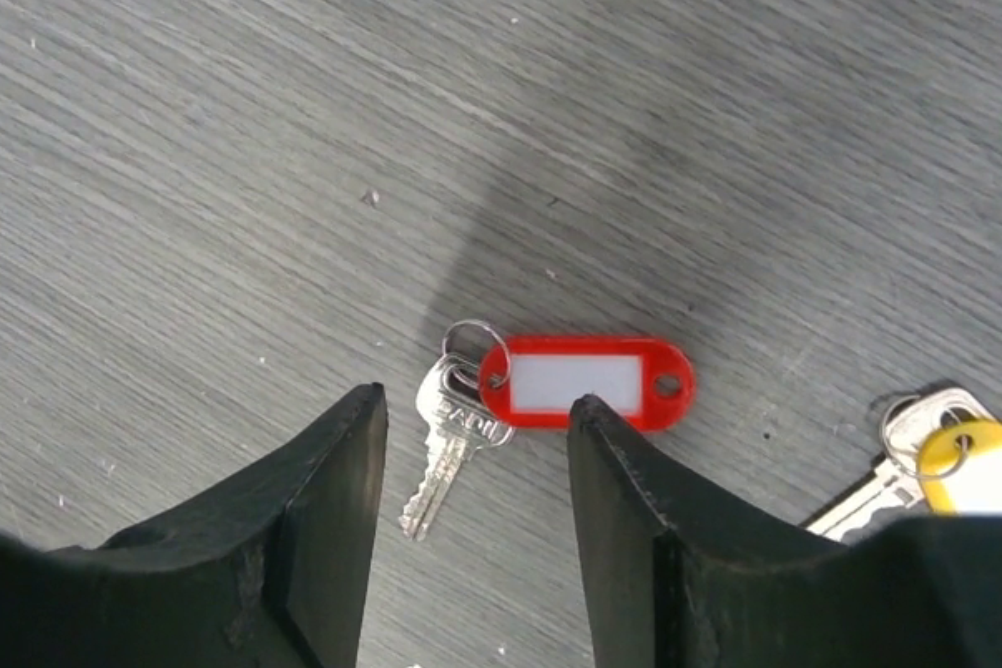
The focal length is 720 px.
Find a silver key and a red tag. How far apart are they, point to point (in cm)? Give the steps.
Silver key: at (464, 429), depth ≈ 17.6 cm
Red tag: at (547, 369), depth ≈ 16.4 cm
Gap in the image plane ≈ 2.5 cm
Depth gap = 17.6 − 16.4 = 1.2 cm
Distance = √(gap in the image plane² + depth gap²) = √(2.5² + 1.2²) = 2.8 cm
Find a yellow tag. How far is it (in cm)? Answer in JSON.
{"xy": [997, 486], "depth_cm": 14.8}
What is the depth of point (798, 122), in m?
0.14
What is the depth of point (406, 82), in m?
0.16
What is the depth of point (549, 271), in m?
0.16
